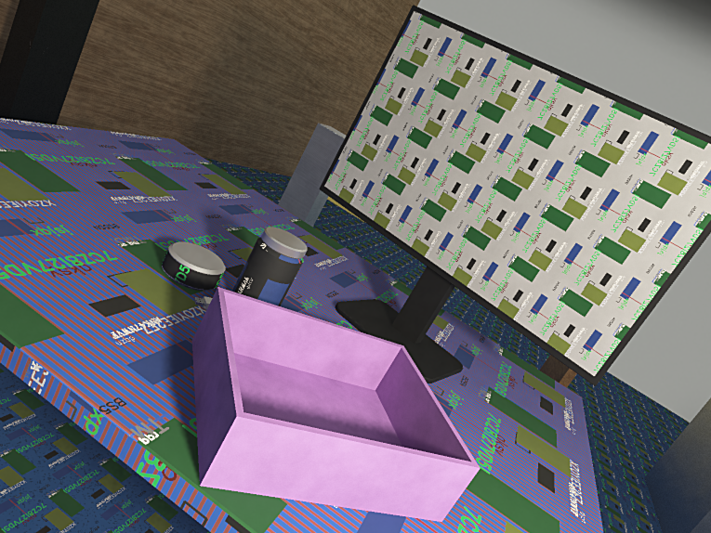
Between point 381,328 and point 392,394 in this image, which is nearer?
point 392,394

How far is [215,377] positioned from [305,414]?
0.469 feet

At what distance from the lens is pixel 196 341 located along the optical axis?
2.147ft

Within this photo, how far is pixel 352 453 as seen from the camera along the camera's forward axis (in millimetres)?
517

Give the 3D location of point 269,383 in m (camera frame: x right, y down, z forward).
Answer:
(-0.103, 0.140, 0.667)

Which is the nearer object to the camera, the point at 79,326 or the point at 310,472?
the point at 310,472

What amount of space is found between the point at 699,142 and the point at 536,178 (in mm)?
219

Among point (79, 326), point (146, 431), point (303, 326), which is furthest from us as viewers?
point (303, 326)

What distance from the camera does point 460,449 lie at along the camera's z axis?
601 mm

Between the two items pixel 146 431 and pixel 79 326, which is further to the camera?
pixel 79 326

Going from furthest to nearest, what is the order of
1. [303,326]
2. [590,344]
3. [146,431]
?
[590,344] → [303,326] → [146,431]

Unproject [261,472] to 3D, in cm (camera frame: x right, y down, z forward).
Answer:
(-8.3, 18.1, 49.6)

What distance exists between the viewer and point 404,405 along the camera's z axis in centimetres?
71.2

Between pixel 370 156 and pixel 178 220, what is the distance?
362 millimetres

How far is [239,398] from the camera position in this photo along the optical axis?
483 mm

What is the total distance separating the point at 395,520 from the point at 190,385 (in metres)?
0.253

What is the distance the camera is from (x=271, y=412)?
2.032ft

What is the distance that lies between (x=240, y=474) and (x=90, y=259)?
0.387 meters

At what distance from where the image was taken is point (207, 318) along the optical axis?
0.644 m

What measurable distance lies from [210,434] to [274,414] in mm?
124

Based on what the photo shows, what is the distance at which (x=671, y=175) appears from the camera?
771mm

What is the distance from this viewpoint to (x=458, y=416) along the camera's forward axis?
84.5 cm

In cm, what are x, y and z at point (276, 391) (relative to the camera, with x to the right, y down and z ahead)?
(-9.3, 14.7, 66.1)
